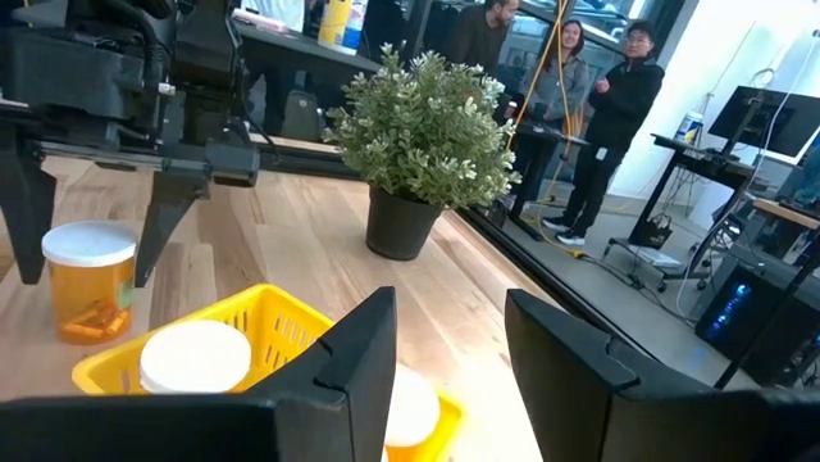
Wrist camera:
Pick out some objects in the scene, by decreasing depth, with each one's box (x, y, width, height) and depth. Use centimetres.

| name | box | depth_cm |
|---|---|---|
| black standing desk | [509, 122, 79, 119] | 282.6 |
| black standing desk | [603, 133, 152, 160] | 276.9 |
| black computer monitor | [709, 86, 111, 71] | 259.5 |
| black computer tower | [696, 245, 124, 141] | 228.6 |
| black standing desk | [13, 0, 368, 83] | 105.8 |
| potted plant | [325, 46, 195, 215] | 39.3 |
| yellow plastic basket | [72, 285, 392, 177] | 26.2 |
| yellow cylindrical container | [42, 222, 95, 123] | 23.2 |

